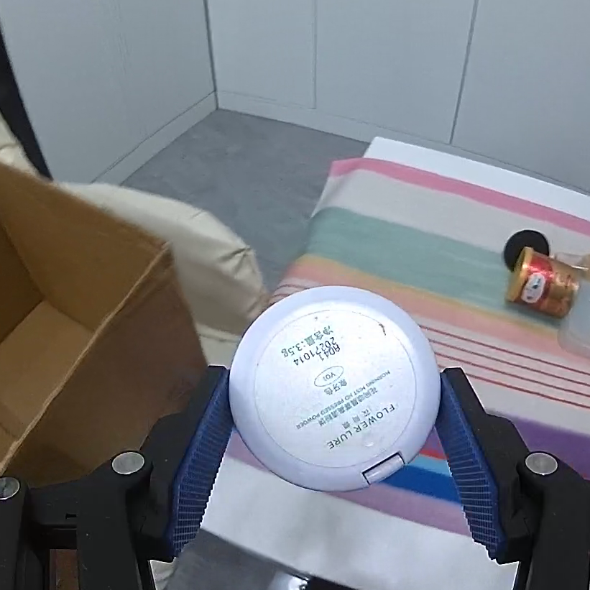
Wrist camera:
is the round compact near (335,384) thinner than 2.7 centimeters across
no

camera to the round compact near (335,384) distance pls
Reply in plain English.
Judging by eye, the round compact near (335,384) is 10.9 centimeters from the camera.

Estimate the distance between the camera and the cardboard box near (8,330). Reply in plain English.
The depth of the cardboard box near (8,330) is 40.2 centimeters.

